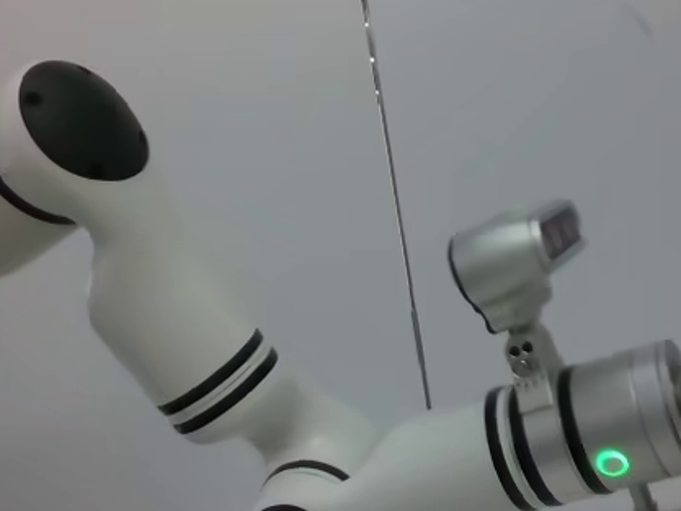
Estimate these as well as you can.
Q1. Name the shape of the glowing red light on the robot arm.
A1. It's a ring, but green, not red.

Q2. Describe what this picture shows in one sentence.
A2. A jointed robot arm with a silvery device mounted near its end stands against a plain grey background, with a thin metallic rod or cable hanging in front.

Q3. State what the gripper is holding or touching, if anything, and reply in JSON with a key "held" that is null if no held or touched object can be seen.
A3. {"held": null}

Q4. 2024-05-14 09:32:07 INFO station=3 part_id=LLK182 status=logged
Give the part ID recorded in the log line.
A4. The part ID in the log line is LLK182.

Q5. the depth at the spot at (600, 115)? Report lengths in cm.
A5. 83.3

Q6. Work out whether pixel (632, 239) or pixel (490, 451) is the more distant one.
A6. pixel (632, 239)

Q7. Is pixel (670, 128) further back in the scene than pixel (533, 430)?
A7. Yes

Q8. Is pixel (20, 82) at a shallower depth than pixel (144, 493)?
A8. Yes

